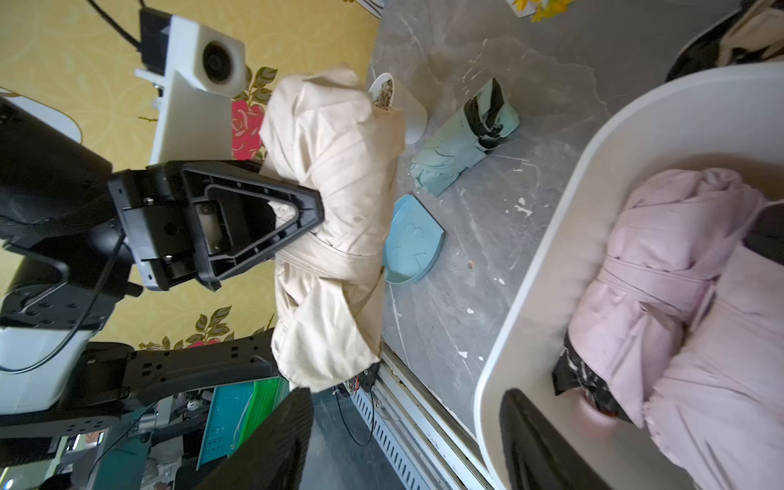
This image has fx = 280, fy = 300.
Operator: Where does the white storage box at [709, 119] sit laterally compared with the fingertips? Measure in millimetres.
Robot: 161 mm right or so.
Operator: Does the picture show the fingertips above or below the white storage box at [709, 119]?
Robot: In the picture, the fingertips are below the white storage box at [709, 119].
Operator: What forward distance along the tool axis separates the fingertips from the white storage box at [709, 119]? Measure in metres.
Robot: Around 0.095 m forward.
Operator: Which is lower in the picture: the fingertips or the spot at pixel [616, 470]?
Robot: In the picture, the spot at pixel [616, 470] appears lower than the fingertips.
